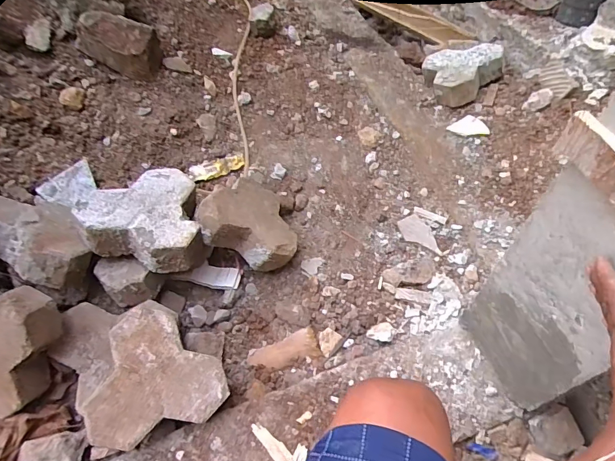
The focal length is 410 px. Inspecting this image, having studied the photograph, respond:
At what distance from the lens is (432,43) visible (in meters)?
1.348

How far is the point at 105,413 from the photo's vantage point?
1.981 ft

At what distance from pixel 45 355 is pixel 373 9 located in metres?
1.379

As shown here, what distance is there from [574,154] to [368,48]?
1.023 metres

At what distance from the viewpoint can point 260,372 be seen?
29.15 inches

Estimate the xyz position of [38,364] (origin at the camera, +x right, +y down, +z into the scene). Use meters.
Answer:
(-0.418, 0.209, 0.648)

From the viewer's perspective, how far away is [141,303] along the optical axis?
0.721m

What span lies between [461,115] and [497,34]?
0.362m

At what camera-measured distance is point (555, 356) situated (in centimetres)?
51.9

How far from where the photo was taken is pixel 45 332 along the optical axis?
62.3 centimetres

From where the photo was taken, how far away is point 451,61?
1.113 m

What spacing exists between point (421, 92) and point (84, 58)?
0.895 meters

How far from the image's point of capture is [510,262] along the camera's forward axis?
1.802ft

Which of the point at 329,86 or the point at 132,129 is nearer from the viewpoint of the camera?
the point at 132,129

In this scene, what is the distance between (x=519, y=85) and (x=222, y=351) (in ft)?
3.183

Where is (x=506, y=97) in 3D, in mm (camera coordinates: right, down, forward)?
(507, -339, 1051)

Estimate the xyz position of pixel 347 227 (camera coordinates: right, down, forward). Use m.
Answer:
(0.087, -0.007, 0.896)

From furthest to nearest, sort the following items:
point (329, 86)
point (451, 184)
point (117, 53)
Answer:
point (329, 86) → point (117, 53) → point (451, 184)

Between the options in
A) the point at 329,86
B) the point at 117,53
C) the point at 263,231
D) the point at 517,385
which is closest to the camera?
the point at 517,385

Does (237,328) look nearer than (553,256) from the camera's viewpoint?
No

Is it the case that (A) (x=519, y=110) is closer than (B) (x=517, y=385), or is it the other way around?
(B) (x=517, y=385)

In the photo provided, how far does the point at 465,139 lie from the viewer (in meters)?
1.010

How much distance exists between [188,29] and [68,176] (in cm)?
60.4
